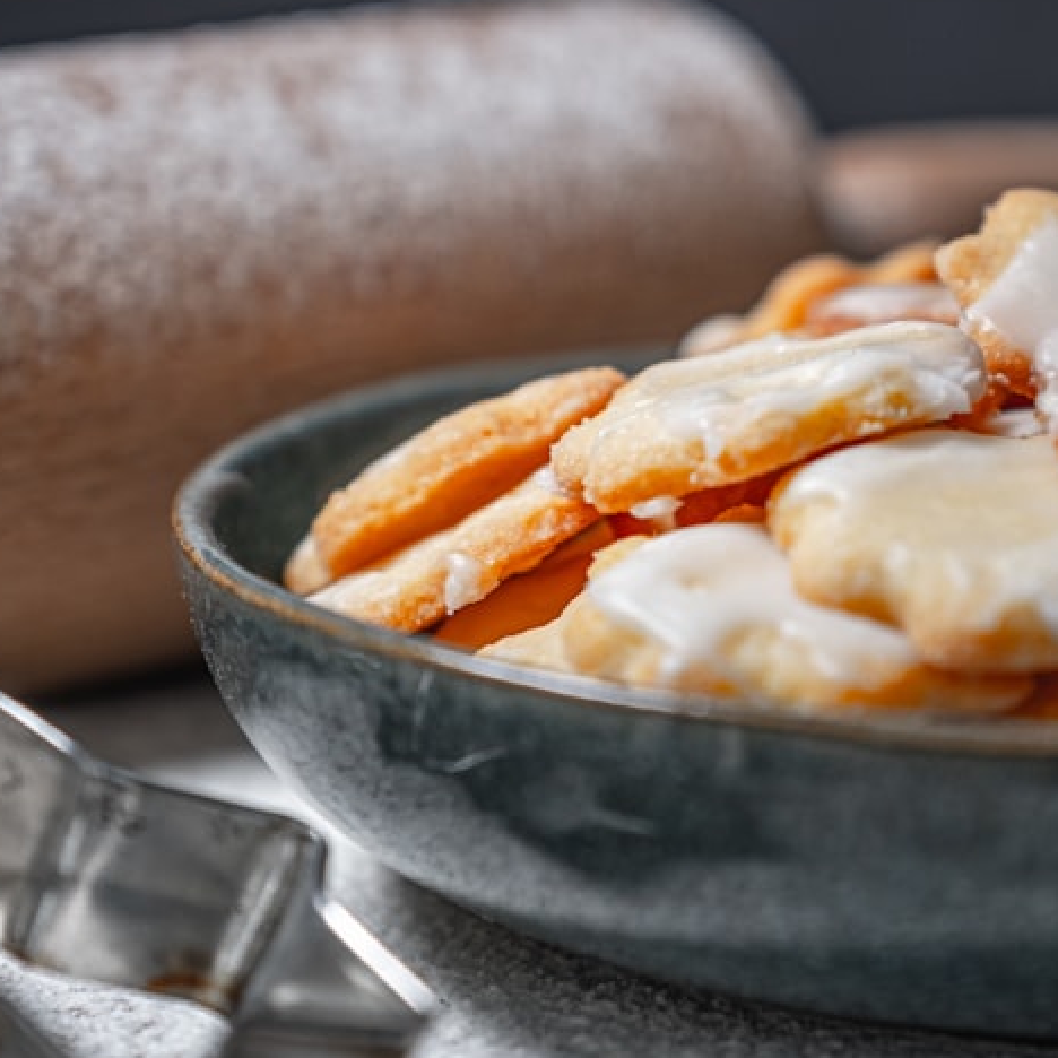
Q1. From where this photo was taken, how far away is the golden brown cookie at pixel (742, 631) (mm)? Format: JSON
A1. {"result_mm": 315}

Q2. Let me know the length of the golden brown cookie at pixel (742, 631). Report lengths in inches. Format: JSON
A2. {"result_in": 2.0}

